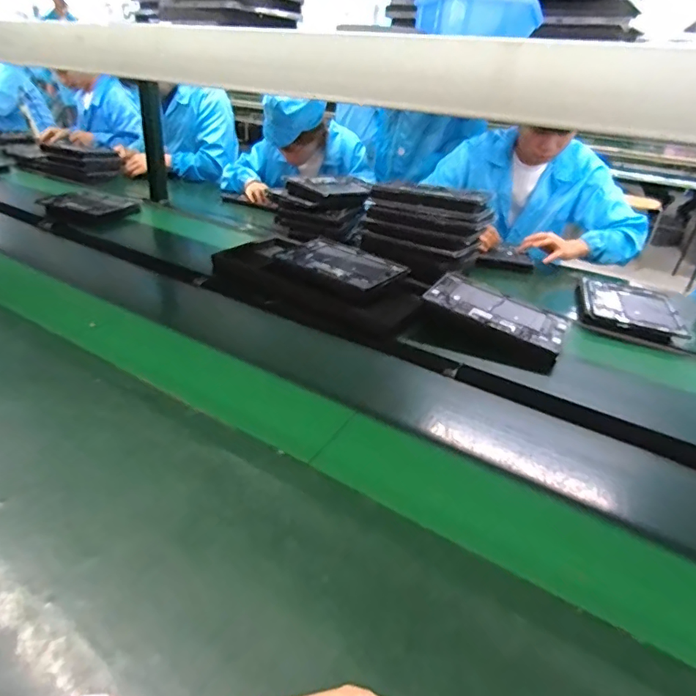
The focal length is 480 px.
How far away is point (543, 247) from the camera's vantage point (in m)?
1.25

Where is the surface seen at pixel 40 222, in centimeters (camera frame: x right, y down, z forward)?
(-81.6, -33.3, 122.0)

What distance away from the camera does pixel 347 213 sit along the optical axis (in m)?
1.27

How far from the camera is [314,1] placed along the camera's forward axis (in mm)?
692

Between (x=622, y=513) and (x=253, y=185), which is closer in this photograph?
(x=622, y=513)

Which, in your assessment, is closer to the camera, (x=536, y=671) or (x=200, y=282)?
(x=536, y=671)

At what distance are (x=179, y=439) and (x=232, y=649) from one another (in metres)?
0.26

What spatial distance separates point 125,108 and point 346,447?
2.02 m

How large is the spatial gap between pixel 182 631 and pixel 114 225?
4.149ft

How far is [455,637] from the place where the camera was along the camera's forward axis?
0.44m

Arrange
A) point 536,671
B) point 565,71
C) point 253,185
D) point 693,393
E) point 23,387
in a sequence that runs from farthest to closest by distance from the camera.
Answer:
point 253,185 → point 693,393 → point 23,387 → point 536,671 → point 565,71

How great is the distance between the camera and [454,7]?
56.7cm

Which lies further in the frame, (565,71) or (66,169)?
(66,169)

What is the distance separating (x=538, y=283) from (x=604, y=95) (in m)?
1.02

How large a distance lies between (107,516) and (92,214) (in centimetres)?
108.5

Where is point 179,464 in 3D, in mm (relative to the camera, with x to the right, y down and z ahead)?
(-203, 139, 578)

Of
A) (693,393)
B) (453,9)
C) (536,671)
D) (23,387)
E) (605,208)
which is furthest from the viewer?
(605,208)

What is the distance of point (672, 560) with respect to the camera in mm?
551

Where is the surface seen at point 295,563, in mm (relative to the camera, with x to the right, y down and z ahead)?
(-53, 215, 495)

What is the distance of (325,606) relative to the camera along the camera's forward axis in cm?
46.0

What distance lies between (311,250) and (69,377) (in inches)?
22.84

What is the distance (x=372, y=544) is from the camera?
51.4 cm

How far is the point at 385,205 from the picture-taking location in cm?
111.9
